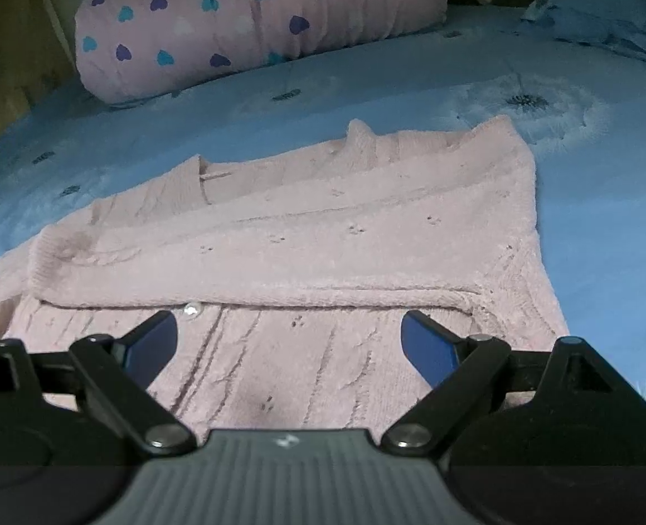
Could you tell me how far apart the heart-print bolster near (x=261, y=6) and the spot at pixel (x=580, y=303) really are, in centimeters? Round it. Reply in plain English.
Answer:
The actual distance between the heart-print bolster near (x=261, y=6) and the spot at pixel (x=580, y=303) is close to 75 cm.
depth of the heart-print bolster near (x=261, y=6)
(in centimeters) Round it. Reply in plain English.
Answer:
The heart-print bolster near (x=261, y=6) sits 68 cm from the camera.
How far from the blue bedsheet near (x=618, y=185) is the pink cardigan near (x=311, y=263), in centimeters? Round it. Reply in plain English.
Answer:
The straight-line distance between the pink cardigan near (x=311, y=263) and the blue bedsheet near (x=618, y=185) is 22 cm.
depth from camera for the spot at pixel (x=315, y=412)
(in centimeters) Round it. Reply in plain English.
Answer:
The estimated depth of the spot at pixel (x=315, y=412) from the camera is 18 cm.
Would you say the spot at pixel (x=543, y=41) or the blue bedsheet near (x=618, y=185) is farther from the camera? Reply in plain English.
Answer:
Between the spot at pixel (x=543, y=41) and the blue bedsheet near (x=618, y=185), the object deeper in the scene is the spot at pixel (x=543, y=41).
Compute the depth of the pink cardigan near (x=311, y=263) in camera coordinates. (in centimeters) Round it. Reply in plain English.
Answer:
From where the picture was taken, the pink cardigan near (x=311, y=263) is about 25 cm away.
